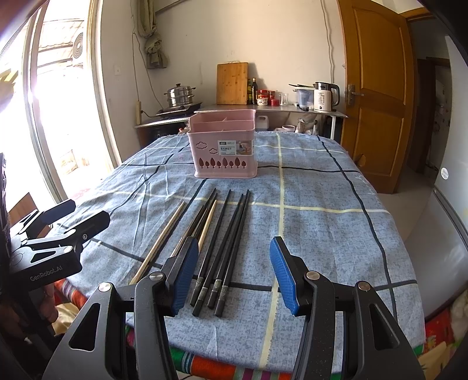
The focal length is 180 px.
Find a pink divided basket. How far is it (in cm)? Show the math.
Location: (221, 137)
Opposite edges: (190, 145), (254, 143)
Size in pixels = √((254 - 190)² + (145 - 143)²) = 64 px
Physical size ≈ 13.9 cm
Depth = focal length · physical size / size in pixels = 180 · 13.9 / 64 = 39.1 cm
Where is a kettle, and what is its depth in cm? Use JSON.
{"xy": [322, 93], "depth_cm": 102.9}
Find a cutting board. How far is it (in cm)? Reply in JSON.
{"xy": [231, 75], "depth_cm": 144.1}
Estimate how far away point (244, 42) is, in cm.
125.3
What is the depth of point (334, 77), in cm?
123.3
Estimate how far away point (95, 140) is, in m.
1.26
